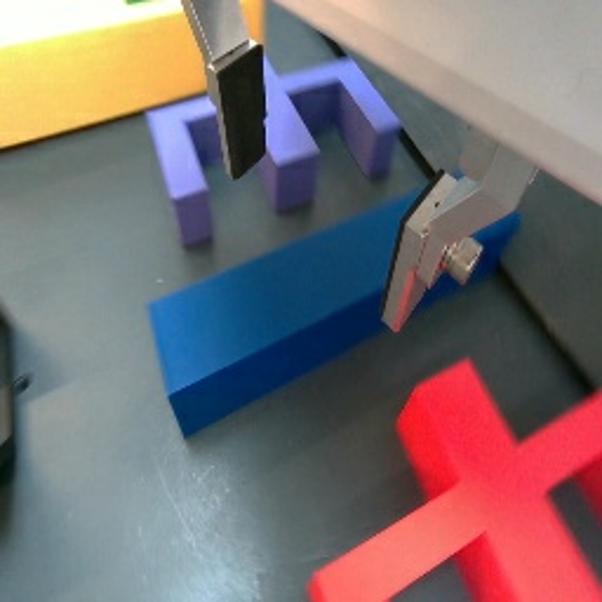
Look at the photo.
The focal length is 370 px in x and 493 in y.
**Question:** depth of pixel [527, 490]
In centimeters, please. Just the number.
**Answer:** 14.5

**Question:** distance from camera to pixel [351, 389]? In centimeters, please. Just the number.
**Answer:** 19.3

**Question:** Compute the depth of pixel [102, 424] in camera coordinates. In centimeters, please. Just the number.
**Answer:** 17.6

